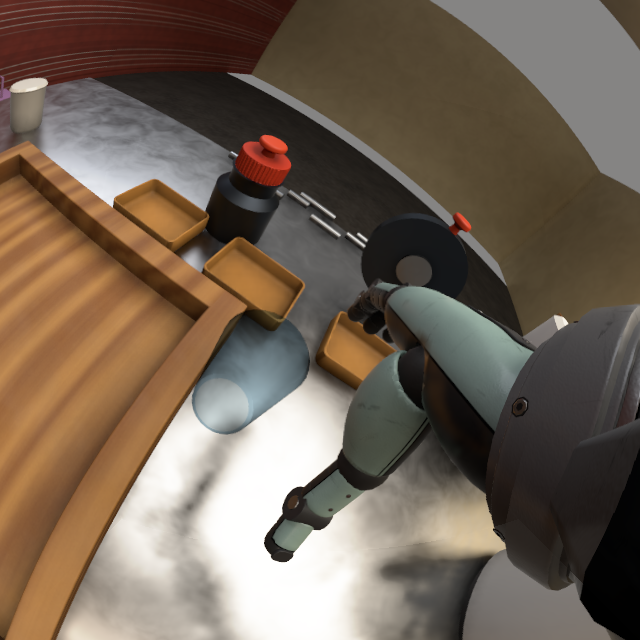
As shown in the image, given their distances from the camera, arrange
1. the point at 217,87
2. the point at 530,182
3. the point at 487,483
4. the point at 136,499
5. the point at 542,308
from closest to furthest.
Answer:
the point at 487,483, the point at 136,499, the point at 217,87, the point at 542,308, the point at 530,182

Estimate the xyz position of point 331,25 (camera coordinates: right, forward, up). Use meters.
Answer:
(0.230, 3.777, 5.889)

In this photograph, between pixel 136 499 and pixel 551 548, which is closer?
pixel 551 548

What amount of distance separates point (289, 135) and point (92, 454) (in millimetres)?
4069

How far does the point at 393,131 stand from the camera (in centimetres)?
502.3

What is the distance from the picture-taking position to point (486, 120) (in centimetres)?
420.4

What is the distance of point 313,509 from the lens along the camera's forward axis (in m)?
0.10

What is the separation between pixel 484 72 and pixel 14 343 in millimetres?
6765

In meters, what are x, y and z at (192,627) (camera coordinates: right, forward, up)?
(-0.110, 0.135, -0.265)

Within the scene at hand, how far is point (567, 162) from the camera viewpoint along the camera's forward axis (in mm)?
3964

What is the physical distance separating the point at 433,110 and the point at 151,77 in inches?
196.15

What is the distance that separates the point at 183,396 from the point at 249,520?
5.36 inches

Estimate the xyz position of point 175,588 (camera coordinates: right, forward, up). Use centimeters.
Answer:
(-12.3, 15.4, -22.8)

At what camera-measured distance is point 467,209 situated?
554.8cm

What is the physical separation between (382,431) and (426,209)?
5356 millimetres

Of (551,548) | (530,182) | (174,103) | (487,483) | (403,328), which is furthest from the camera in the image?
(530,182)

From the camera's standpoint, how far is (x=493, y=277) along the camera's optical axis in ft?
16.16

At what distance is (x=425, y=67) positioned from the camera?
3.92m

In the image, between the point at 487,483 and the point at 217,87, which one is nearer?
the point at 487,483

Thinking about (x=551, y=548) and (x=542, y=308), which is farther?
(x=542, y=308)

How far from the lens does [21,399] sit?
0.484ft

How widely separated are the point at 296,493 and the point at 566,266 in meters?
5.91

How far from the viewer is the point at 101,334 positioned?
0.730 ft
